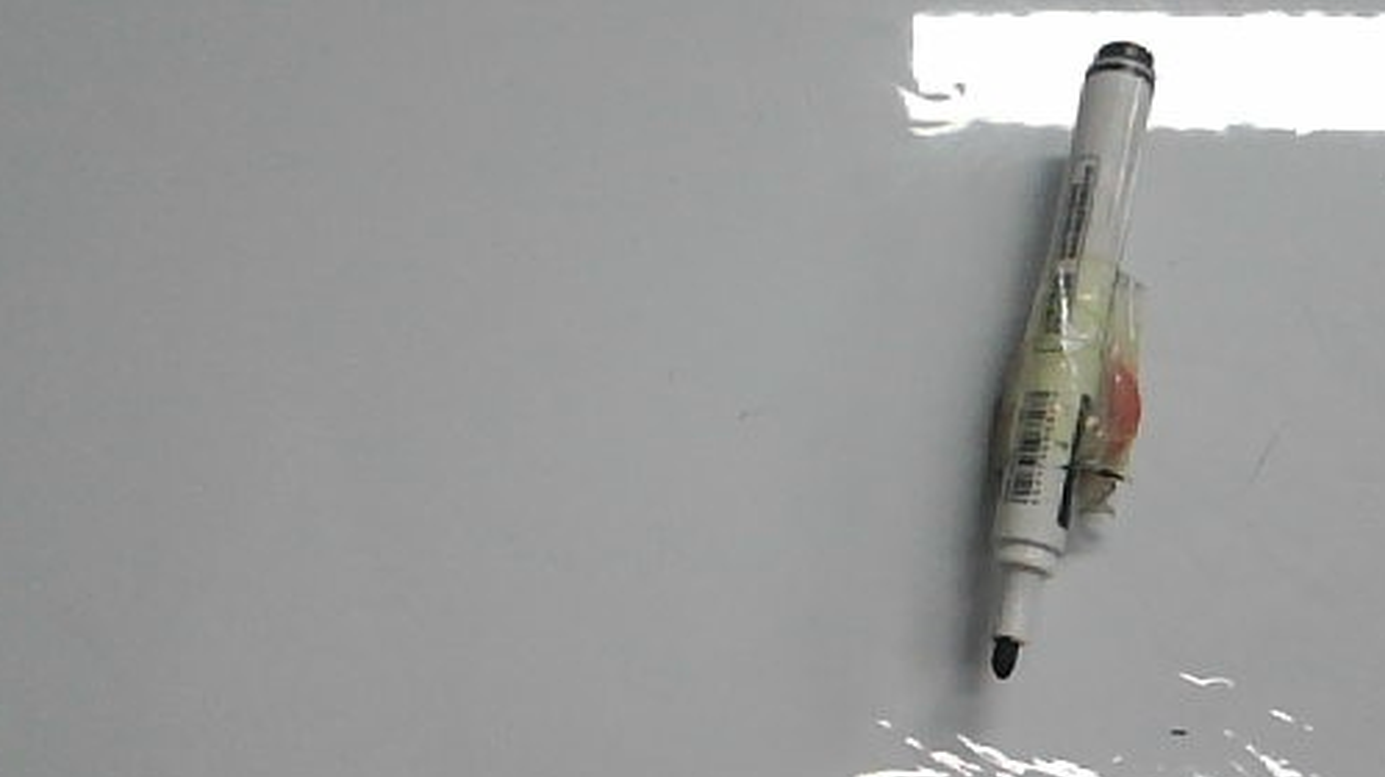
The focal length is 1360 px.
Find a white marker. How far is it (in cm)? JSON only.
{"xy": [1069, 339], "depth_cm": 27.7}
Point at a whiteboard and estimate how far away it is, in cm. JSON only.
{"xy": [428, 506], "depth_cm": 28.0}
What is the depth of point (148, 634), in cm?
26.9
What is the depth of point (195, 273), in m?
0.287
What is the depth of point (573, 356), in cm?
29.0
